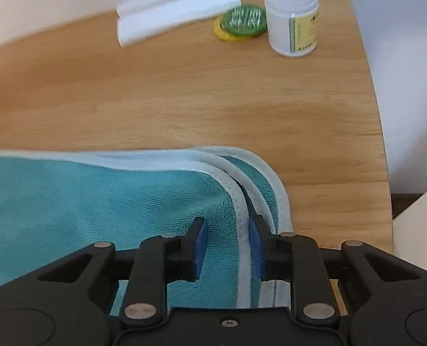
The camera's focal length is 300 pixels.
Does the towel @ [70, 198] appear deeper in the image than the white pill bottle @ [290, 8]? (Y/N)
Y.

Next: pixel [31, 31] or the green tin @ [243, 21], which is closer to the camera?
green tin @ [243, 21]

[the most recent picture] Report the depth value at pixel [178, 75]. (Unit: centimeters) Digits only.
24.0

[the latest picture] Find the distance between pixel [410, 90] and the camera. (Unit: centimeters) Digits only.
36.5

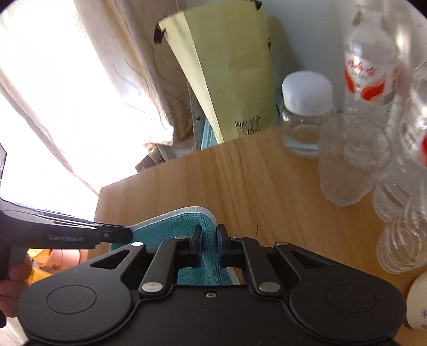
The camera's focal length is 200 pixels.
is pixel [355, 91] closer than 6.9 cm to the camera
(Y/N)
N.

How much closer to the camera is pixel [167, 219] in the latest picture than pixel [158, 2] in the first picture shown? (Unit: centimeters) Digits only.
10.1

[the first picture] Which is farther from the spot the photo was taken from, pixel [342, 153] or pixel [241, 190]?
pixel [342, 153]

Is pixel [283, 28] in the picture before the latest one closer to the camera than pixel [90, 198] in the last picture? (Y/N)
Y.

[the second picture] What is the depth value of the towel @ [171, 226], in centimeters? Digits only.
16.4

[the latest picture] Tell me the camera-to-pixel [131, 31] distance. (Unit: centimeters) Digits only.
46.9

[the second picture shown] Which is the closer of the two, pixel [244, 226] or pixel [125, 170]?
pixel [244, 226]

